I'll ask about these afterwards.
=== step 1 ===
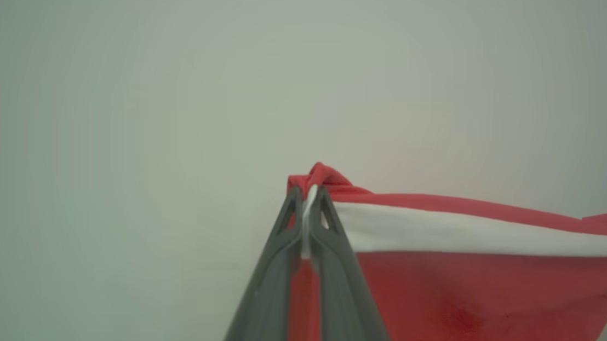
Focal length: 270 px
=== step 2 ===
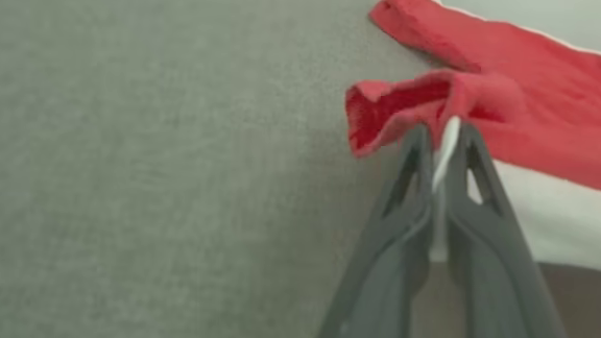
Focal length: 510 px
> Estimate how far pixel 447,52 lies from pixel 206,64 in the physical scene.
about 0.14 m
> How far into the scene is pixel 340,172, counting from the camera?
about 0.22 m
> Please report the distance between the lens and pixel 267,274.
about 0.19 m
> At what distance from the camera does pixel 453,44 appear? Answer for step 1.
about 0.31 m
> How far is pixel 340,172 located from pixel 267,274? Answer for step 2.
about 0.06 m
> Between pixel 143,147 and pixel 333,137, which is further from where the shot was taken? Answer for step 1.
pixel 333,137
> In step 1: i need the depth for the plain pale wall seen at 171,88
about 0.19 m
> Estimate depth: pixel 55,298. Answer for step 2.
about 0.17 m
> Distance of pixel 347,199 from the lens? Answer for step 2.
about 0.22 m
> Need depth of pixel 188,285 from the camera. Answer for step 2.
about 0.18 m
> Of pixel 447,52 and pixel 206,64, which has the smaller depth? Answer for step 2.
pixel 206,64
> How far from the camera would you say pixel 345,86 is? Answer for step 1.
about 0.24 m
